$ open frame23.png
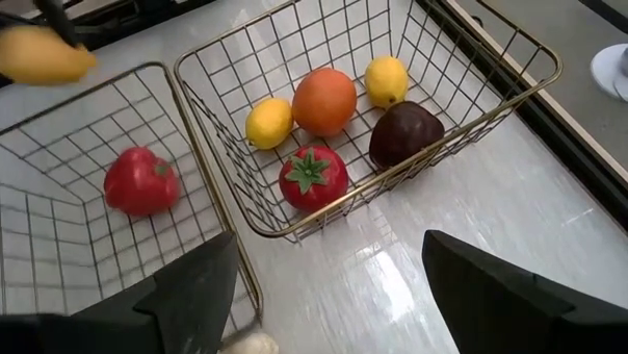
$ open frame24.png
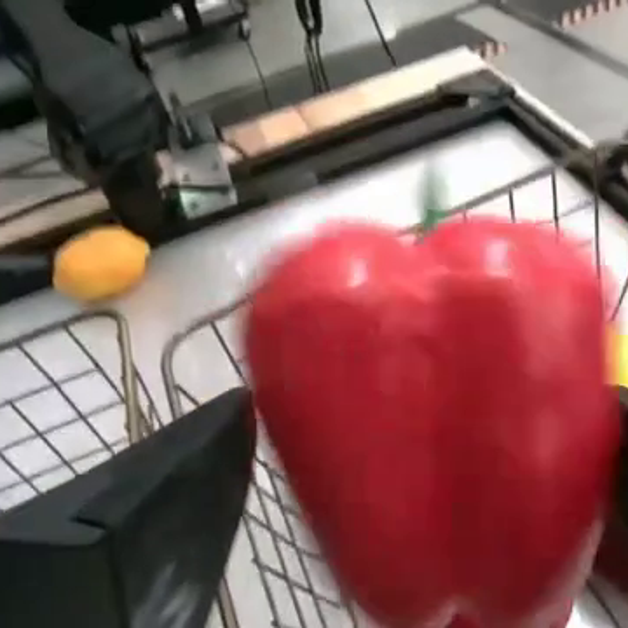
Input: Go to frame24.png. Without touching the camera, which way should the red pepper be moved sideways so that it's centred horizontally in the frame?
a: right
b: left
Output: b
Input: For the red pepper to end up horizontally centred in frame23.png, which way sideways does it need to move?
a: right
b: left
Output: a
